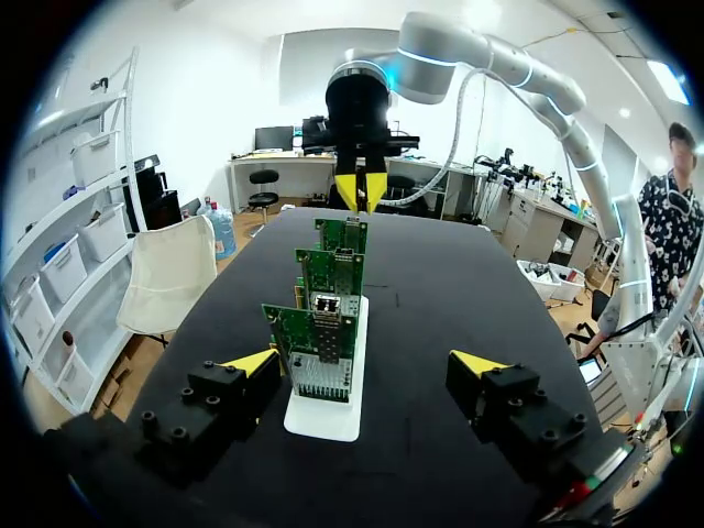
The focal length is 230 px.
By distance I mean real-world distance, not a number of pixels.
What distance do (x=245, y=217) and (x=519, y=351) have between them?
297.6 centimetres

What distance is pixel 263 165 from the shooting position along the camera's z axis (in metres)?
2.765

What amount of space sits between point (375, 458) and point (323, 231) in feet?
0.863

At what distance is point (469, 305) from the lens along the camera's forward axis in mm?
387

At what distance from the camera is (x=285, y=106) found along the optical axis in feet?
8.081

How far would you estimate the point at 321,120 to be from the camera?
10.06 inches

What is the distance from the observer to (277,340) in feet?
0.501

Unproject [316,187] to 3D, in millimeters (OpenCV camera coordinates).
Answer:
(-639, -1120, 2998)

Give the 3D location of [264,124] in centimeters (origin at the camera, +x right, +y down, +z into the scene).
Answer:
(-139.7, -205.3, 261.1)

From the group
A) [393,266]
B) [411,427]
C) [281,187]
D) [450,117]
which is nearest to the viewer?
[411,427]

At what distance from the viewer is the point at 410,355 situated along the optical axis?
0.965ft

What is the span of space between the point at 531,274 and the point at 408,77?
188.5cm

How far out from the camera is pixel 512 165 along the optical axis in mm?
1655

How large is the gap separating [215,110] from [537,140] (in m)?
4.053

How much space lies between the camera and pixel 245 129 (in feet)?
7.796

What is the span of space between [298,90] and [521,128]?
9.977 feet

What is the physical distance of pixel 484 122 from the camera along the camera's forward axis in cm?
226.4

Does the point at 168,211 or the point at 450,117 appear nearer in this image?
the point at 168,211

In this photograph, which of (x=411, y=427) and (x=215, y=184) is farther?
(x=215, y=184)

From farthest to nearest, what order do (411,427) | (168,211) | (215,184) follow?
(215,184) > (168,211) > (411,427)

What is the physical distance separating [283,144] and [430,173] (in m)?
1.980

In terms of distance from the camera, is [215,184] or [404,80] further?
[215,184]

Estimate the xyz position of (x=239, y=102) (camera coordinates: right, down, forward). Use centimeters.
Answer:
(-154.9, -208.5, 203.0)
